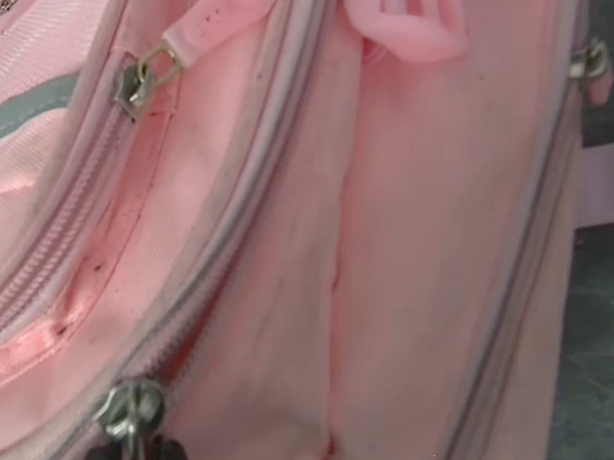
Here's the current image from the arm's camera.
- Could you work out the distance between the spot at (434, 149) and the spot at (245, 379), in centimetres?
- roughly 7.0 centimetres
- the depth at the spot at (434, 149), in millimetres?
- roughly 141 millimetres
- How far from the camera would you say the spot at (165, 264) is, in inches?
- roughly 4.2 inches
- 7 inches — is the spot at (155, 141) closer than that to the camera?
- yep
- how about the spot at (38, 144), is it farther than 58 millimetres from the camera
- yep
